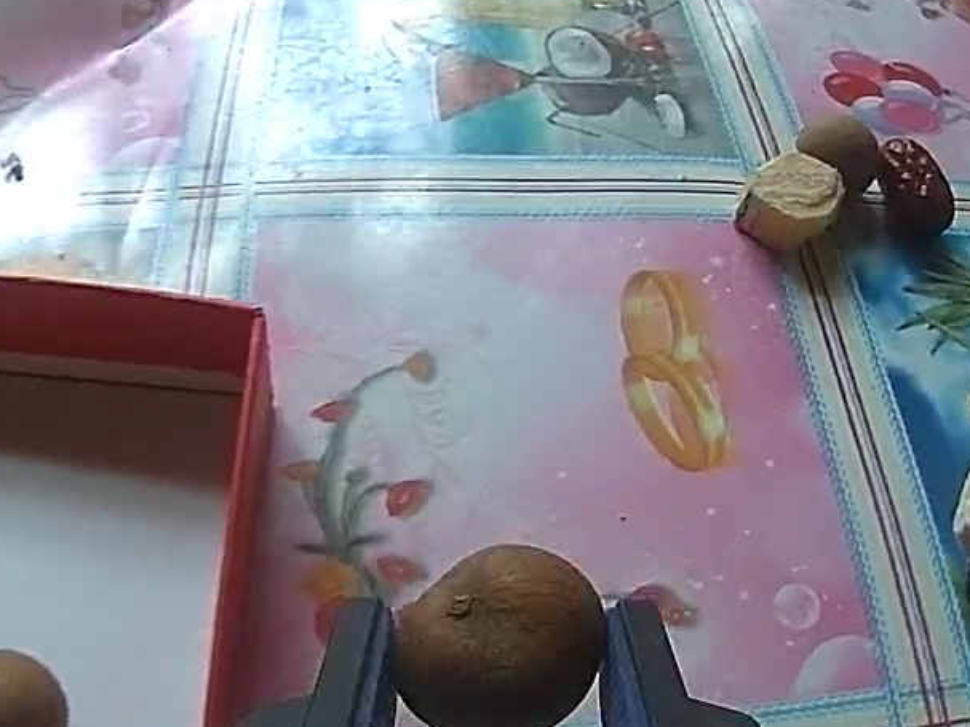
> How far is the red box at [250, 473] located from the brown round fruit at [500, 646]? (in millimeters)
About 78 mm
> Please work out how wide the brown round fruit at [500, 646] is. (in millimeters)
About 27 mm
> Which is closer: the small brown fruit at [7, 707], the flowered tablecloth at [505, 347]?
The small brown fruit
